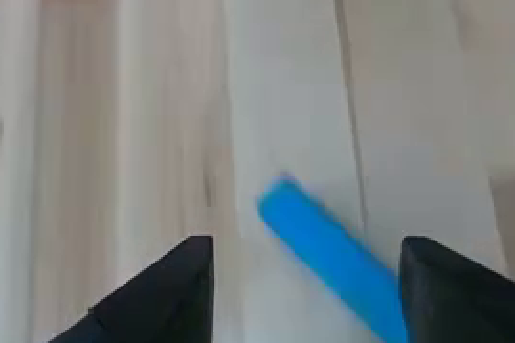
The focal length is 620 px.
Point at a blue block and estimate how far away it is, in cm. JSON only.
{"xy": [335, 271], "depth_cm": 18.4}
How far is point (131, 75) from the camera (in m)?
0.245
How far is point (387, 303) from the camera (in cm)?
17.9
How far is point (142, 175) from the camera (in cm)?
23.0
